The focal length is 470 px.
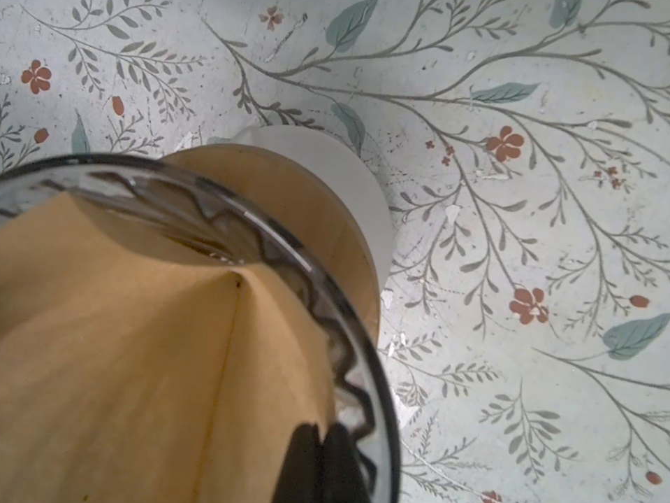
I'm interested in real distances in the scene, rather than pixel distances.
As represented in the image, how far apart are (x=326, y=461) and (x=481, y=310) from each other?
0.567ft

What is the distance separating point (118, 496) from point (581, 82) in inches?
8.84

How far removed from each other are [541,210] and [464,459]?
131 millimetres

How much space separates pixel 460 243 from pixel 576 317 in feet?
0.21

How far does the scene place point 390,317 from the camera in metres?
0.25

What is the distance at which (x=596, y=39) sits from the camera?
201mm

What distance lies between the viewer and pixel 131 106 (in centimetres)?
23.7

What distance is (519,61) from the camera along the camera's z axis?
0.21 m

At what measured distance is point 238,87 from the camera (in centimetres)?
22.7

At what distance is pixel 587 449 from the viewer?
25.6cm

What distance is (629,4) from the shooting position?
195mm

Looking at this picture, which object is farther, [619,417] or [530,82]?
[619,417]

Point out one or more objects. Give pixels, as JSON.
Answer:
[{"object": "glass dripper", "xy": [126, 191]}]

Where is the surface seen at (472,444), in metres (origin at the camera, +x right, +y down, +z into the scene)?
(0.072, 0.093, 0.265)

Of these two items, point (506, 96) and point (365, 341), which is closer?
point (365, 341)

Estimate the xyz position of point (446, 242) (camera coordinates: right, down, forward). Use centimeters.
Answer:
(5.5, -0.5, 23.6)

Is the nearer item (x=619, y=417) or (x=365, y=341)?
(x=365, y=341)

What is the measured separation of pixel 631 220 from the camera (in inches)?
8.72
